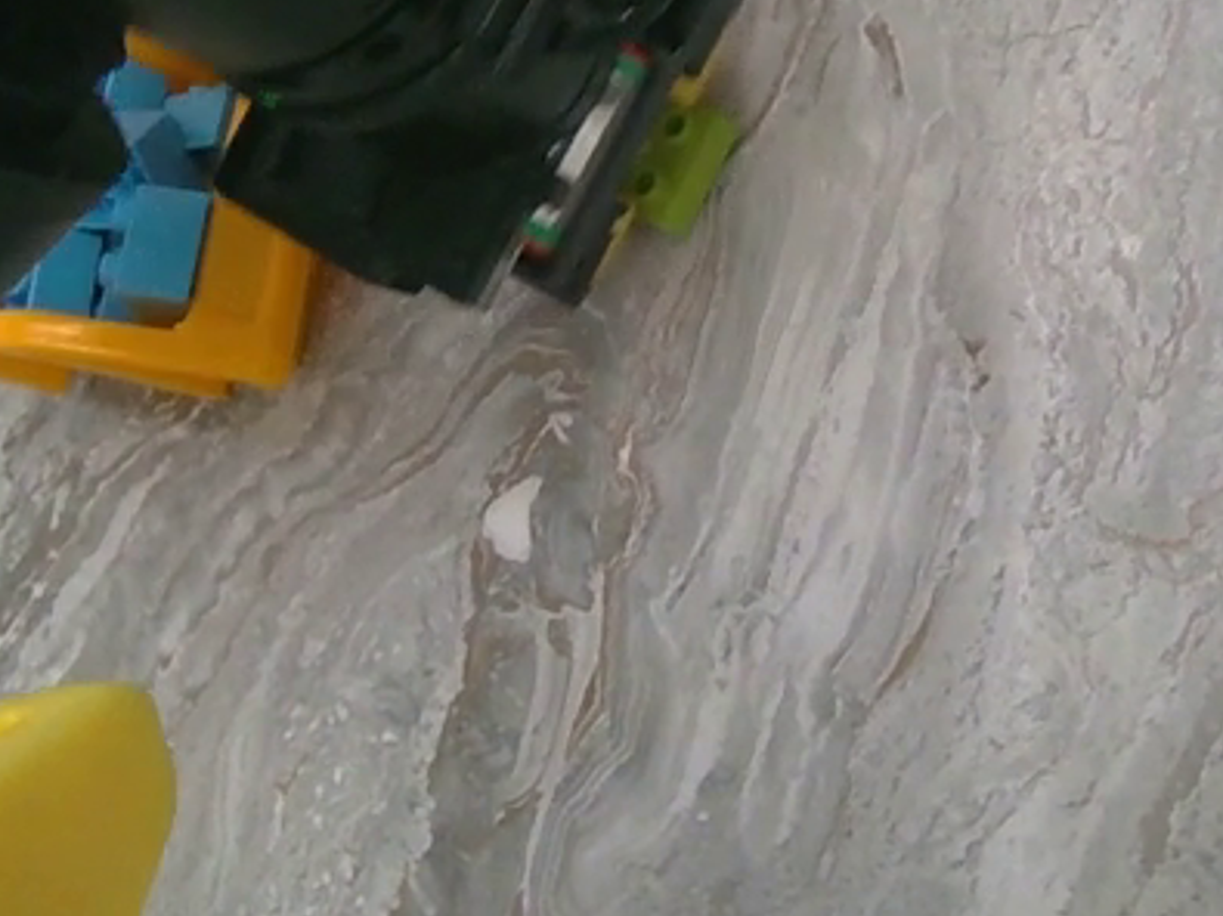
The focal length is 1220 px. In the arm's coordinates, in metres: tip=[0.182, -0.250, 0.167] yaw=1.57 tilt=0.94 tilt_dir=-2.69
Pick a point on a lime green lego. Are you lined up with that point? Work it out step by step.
Lime green lego: pixel (682, 159)
Spot straight below the gripper: (1216, 759)
Offset right in the picture ≈ -0.107 m
Offset up in the picture ≈ 0.141 m
Picture right, in the arm's axes = (cos(yaw), sin(yaw)) = (cos(1.57), sin(1.57)) = (0.001, 1.000)
Picture up, in the arm's axes = (-sin(yaw), cos(yaw)) = (-1.000, 0.001)
Move = offset right × picture right + offset up × picture up = -0.107 × (0.001, 1.000) + 0.141 × (-1.000, 0.001) = (-0.141, -0.107) m
Target = tip + move = (0.182, -0.250) + (-0.141, -0.107) = (0.041, -0.357) m
Distance to move = √((-0.141)² + (-0.107)²) = 0.177 m
Lined up (within 0.02 m)? 0.177 ≥ 0.02, so no
